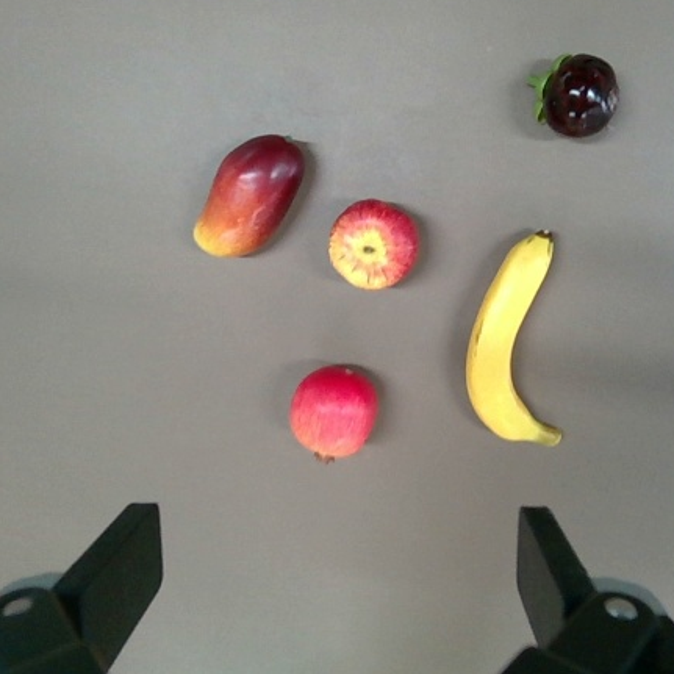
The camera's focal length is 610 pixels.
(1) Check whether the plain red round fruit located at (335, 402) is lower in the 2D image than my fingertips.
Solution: no
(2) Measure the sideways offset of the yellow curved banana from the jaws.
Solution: right by 116 mm
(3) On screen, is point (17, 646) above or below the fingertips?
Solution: below
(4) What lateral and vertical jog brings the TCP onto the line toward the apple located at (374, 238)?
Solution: right by 8 mm, then up by 90 mm
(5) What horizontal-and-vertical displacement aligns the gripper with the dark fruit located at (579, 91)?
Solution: right by 161 mm, then up by 199 mm
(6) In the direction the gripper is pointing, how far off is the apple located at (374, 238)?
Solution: 328 mm
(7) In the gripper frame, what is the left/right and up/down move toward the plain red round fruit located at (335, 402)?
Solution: left by 26 mm, then down by 48 mm
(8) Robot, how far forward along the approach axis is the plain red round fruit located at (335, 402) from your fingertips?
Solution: 348 mm
